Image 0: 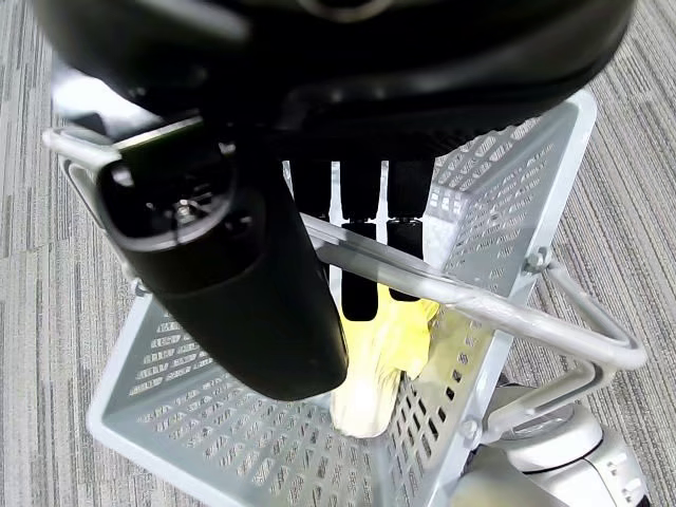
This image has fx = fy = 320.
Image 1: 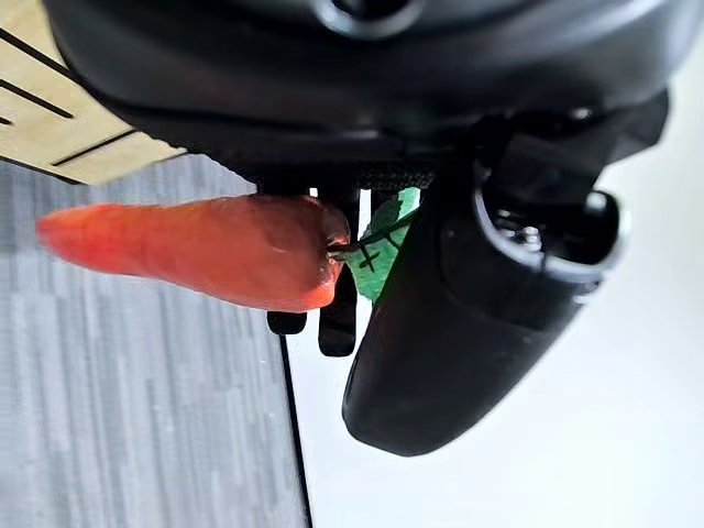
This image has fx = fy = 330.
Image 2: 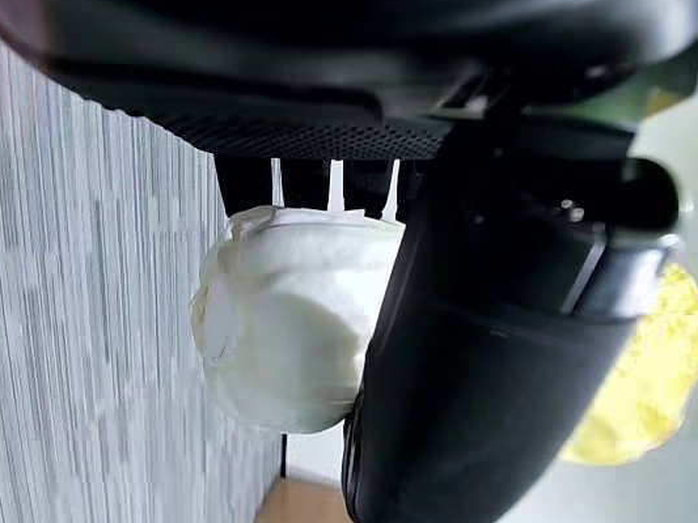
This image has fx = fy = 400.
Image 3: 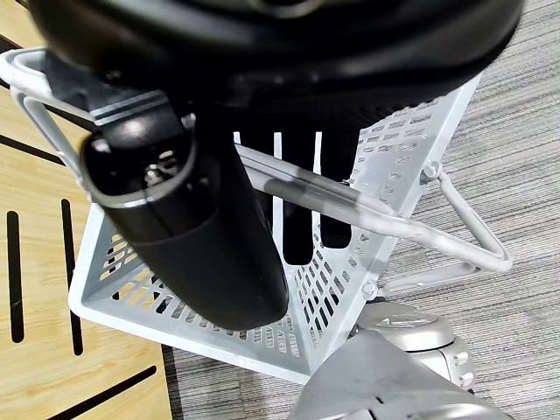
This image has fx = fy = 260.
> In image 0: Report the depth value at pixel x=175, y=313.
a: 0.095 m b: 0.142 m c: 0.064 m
c
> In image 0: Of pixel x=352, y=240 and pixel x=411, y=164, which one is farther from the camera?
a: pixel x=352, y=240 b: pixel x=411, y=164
a
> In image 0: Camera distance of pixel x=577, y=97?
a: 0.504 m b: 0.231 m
b
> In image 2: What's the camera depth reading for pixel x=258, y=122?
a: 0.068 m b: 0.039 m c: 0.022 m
a
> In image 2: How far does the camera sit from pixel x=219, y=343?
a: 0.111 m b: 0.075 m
a
